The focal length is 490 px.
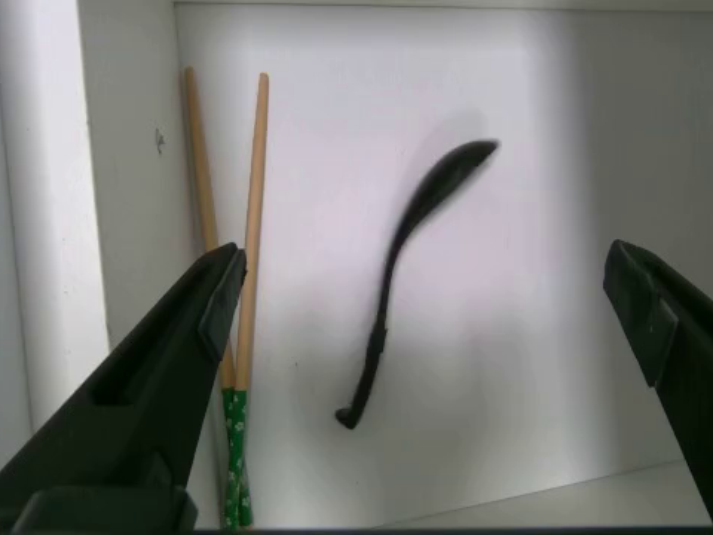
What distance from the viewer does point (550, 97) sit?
9.35 inches

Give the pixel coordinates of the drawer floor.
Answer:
[590, 223]

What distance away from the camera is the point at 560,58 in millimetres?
236

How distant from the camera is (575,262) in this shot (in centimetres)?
23.8

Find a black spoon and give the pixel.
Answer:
(379,330)

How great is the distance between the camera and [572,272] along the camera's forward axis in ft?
0.780
